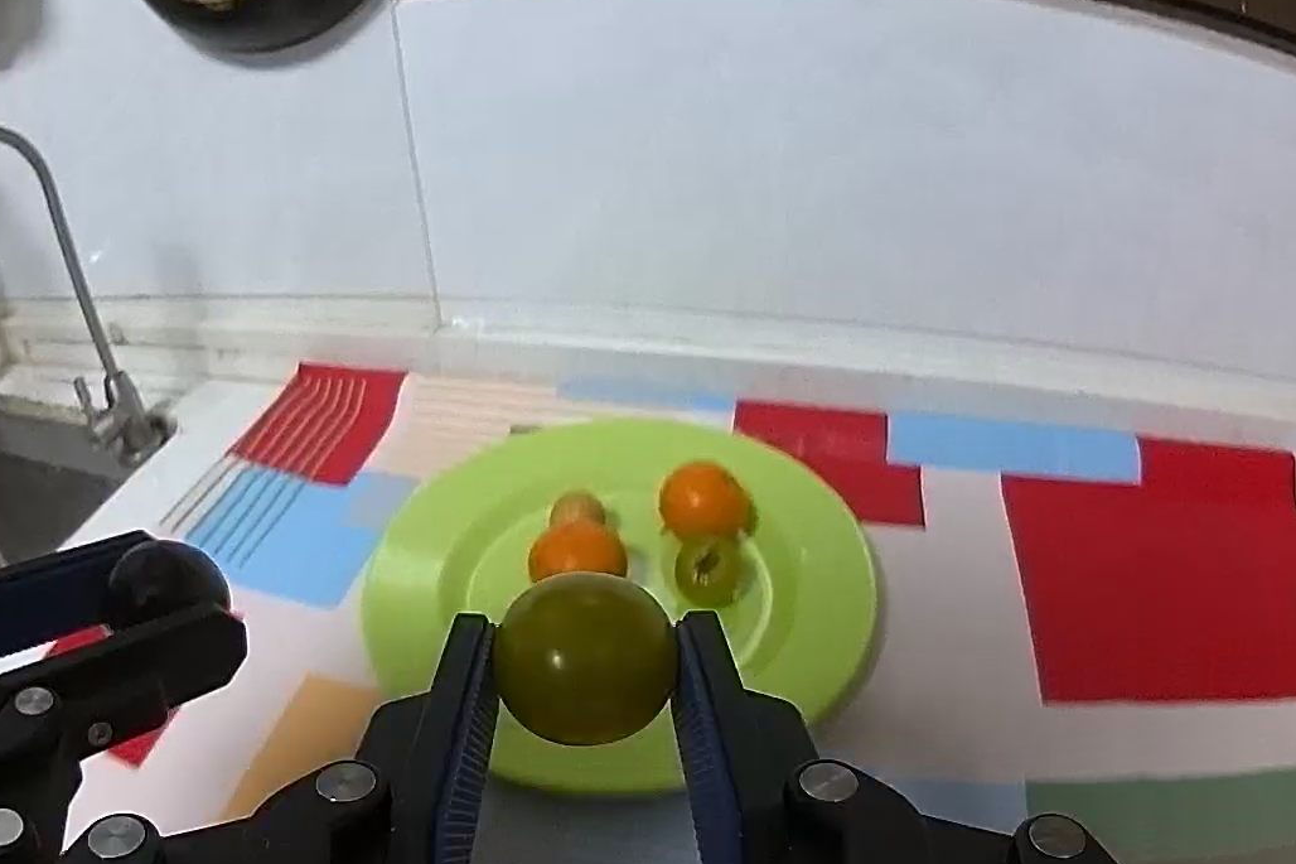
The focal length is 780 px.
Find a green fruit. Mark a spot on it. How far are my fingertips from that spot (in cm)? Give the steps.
Where the fingertips would meet: at (590, 640), depth ≈ 12.9 cm
Green fruit: at (583, 648), depth ≈ 10.5 cm
Ahead = object depth − fingertip depth = 10.5 − 12.9 = -2.4 cm
Right of the fingertips ≈ -0.1 cm
Down from the fingertips ≈ -0.6 cm
Distance = √(ahead² + right² + down²) = √((-2.4)² + (-0.1)² + (-0.6)²) = 2.5 cm
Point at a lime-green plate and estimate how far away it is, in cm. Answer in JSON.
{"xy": [457, 546], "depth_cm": 35.5}
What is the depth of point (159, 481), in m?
0.437
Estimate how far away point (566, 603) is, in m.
0.110
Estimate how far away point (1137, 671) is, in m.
0.262
